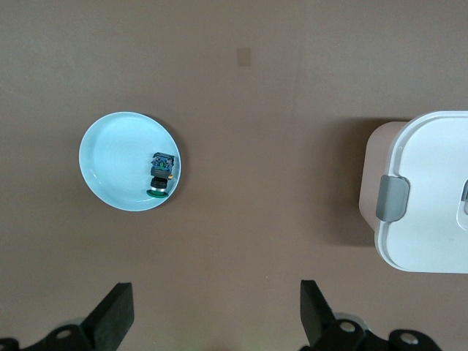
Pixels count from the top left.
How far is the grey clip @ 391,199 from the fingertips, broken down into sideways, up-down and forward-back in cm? 22.3 centimeters right, 1.3 centimeters up and 22.5 centimeters forward, relative to the hand.
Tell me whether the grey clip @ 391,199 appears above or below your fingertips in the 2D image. In the 2D image, the grey clip @ 391,199 is above the fingertips.
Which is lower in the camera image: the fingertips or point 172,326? In the camera image, point 172,326 appears lower than the fingertips.
